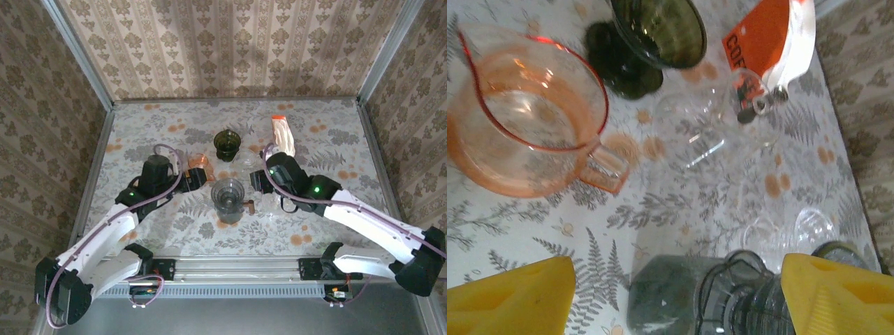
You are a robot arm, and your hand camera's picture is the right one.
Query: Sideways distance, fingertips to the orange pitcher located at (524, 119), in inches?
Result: Roughly 5.1 inches left for the orange pitcher located at (524, 119).
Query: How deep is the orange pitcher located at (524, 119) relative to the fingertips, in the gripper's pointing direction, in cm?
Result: Roughly 15.7 centimetres ahead of the tips.
